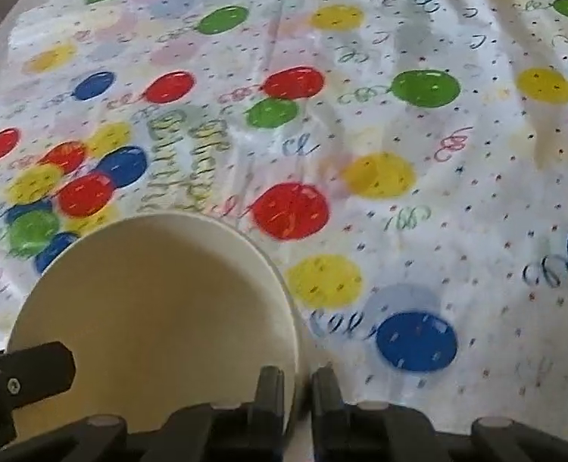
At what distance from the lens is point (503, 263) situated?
1.040 feet

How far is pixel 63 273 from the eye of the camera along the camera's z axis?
179 millimetres

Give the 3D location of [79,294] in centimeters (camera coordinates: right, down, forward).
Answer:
(-7.0, 2.1, 18.3)

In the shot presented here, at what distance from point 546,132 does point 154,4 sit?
42.7 cm

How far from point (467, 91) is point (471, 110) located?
0.022 meters

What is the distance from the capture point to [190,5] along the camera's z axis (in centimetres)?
55.8

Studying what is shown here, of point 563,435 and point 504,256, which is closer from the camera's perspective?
point 563,435

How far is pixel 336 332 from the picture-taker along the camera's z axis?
12.56 inches

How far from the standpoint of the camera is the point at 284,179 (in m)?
0.391

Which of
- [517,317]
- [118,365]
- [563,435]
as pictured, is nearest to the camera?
[118,365]

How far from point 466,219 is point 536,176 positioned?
61 mm

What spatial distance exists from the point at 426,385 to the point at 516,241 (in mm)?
105

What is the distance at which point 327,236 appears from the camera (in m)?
0.357

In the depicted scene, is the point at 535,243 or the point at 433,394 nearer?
the point at 433,394

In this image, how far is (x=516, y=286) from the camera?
30.8 centimetres

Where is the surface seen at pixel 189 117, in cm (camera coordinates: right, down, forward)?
(-7.7, -9.3, 45.3)

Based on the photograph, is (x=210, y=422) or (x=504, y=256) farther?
(x=504, y=256)

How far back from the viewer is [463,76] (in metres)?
0.415

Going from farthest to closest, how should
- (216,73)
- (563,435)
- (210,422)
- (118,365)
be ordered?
(216,73), (563,435), (118,365), (210,422)

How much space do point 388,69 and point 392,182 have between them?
115 millimetres

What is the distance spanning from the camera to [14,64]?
59.4 centimetres

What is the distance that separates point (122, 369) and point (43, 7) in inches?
23.47

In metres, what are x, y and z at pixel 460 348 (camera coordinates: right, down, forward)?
(0.097, 0.064, 0.296)
